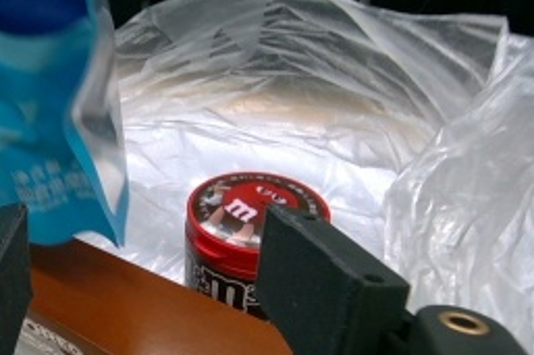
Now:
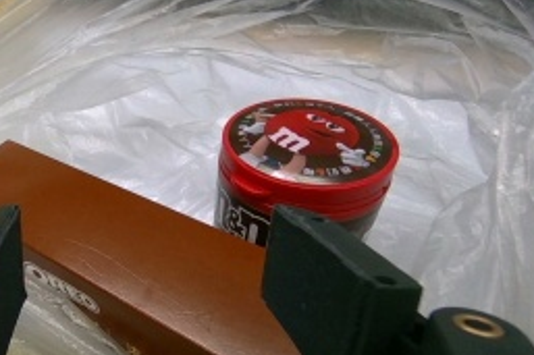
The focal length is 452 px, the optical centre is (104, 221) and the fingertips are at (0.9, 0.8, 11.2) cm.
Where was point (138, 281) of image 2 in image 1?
[116, 332]
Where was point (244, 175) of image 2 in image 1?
[204, 241]
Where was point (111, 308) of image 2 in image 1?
out of view
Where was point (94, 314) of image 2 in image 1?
out of view
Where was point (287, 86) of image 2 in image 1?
[250, 152]
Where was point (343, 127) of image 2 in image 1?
[286, 199]
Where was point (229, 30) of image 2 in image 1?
[195, 107]
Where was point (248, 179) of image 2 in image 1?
[207, 244]
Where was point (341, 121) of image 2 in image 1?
[285, 193]
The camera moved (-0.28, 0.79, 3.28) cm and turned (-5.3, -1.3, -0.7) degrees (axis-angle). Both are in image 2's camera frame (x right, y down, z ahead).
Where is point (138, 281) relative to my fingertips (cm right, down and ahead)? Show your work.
Match in image 1: (116, 332)
Lens distortion: small
Corrected for the turn = (116, 332) rotated by (5.3, 1.3, 0.7) degrees = (125, 289)
Parallax in x = 125 − 138 = -13 px
Pixels from centre = 125 − 104 = 21 px
Depth = (focal length × move right − pixels from centre × move ahead) ÷ parallax = (452 × (-0.28) − 21 × 3.28) ÷ (-13) = (-126.56 − 68.88) ÷ (-13) = -195.44 ÷ (-13) = 15.0 cm
Right of the camera = (x − centre x) × depth ÷ focal length = (138 − 104) × 15.0 ÷ 452 = 1.1 cm
Down from the camera = (y − centre y) × depth ÷ focal length = (281 − 221) × 15.0 ÷ 452 = 2.0 cm
Offset = (right, down, depth) − fingertips = (1.1, 2.0, 15.0) − (0.9, 0.8, 11.2) = (0.2, 1.2, 3.8) cm
Between the fingers? no
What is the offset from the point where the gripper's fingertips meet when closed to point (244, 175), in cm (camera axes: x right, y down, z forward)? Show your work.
Match in image 1: (204, 241)
Lens distortion: small
Corrected for the turn = (204, 241) rotated by (5.3, 1.3, 0.7) degrees = (215, 200)
Parallax in x = 215 − 244 = -29 px
Pixels from centre = 215 − 104 = 111 px
Depth = (focal length × move right − pixels from centre × move ahead) ÷ parallax = (452 × (-0.28) − 111 × 3.28) ÷ (-29) = (-126.56 − 364.08) ÷ (-29) = -490.64 ÷ (-29) = 16.9 cm
Right of the camera = (x − centre x) × depth ÷ focal length = (244 − 104) × 16.9 ÷ 452 = 5.2 cm
Down from the camera = (y − centre y) × depth ÷ focal length = (175 − 221) × 16.9 ÷ 452 = -1.7 cm
Offset = (right, down, depth) − fingertips = (5.2, -1.7, 16.9) − (0.9, 0.8, 11.2) = (4.3, -2.5, 5.7) cm
Between the fingers? no
